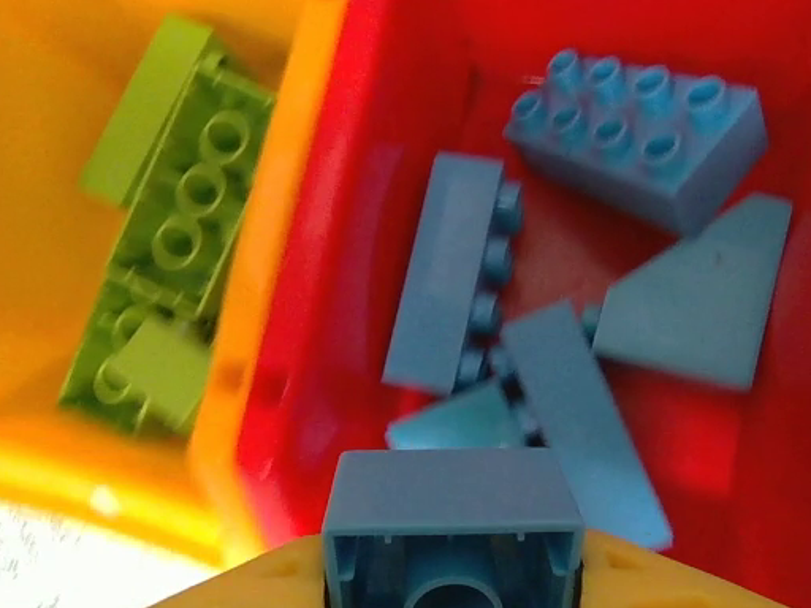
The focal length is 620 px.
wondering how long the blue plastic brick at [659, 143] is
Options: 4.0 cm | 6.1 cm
6.1 cm
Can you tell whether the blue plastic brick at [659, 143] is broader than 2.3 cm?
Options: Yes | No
Yes
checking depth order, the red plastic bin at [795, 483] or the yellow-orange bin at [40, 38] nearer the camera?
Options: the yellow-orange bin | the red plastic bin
the red plastic bin
